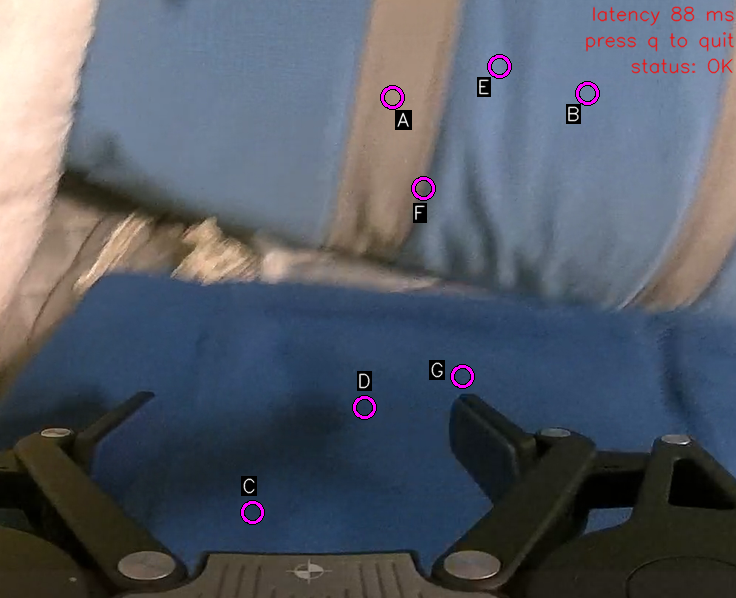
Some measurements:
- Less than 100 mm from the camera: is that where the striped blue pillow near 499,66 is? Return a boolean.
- false
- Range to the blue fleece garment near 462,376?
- 210 mm
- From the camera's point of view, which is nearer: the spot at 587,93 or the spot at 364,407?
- the spot at 364,407
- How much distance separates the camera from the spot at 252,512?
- 158 mm
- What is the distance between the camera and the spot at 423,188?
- 278 mm
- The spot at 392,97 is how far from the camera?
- 255 mm
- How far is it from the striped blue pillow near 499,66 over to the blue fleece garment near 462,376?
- 153 mm
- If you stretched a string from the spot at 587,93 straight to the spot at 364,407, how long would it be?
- 194 mm
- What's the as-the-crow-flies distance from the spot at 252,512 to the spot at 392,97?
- 198 mm
